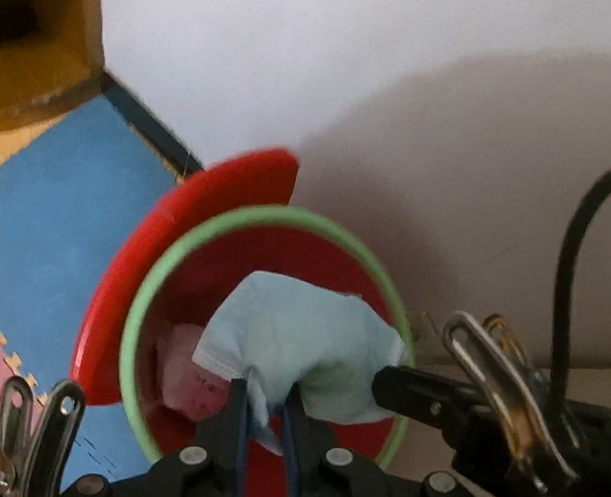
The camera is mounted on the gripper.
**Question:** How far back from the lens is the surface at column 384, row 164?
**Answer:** The depth of the surface at column 384, row 164 is 0.353 m.

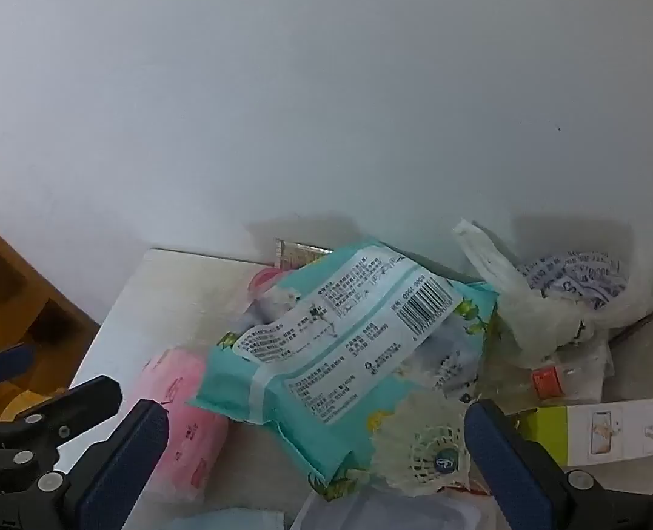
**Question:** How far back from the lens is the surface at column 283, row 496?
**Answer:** The depth of the surface at column 283, row 496 is 0.262 m.

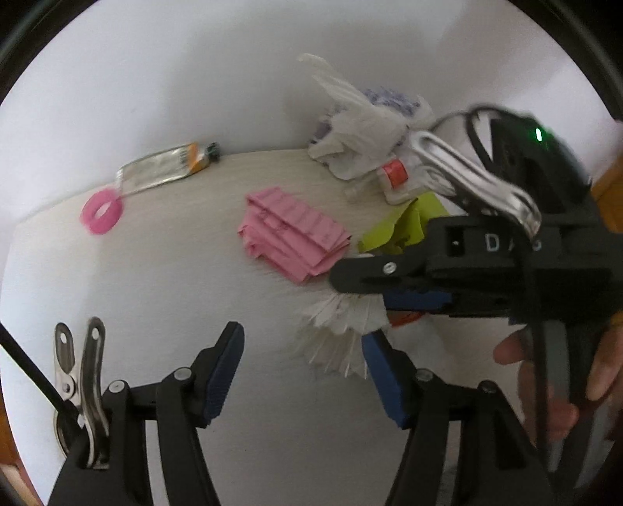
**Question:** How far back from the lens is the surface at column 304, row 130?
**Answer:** The depth of the surface at column 304, row 130 is 0.223 m.

